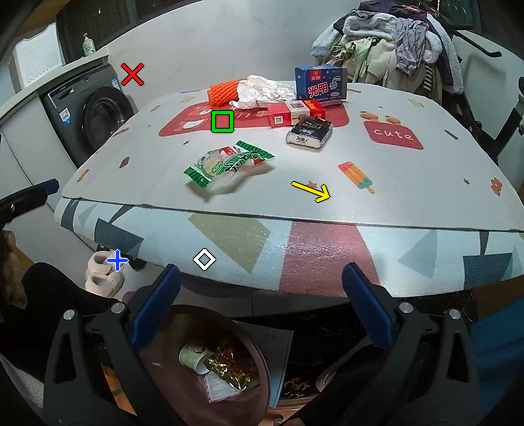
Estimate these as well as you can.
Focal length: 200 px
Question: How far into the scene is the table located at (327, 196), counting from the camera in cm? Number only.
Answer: 19.0

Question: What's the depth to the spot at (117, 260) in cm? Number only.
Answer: 74.3

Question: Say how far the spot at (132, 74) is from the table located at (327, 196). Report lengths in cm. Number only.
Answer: 148.0

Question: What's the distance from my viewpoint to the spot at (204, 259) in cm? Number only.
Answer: 17.4

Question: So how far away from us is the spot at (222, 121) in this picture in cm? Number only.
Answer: 34.7

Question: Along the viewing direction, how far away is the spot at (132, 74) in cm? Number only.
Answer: 90.7

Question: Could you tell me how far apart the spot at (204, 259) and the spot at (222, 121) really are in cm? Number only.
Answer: 27.4

